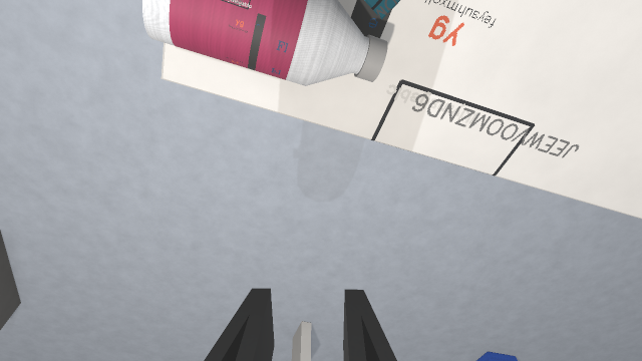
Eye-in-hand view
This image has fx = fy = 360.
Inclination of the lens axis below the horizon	53°
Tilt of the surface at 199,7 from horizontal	9°
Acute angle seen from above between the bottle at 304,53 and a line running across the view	18°
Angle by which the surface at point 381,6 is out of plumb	89°
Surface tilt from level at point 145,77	0°
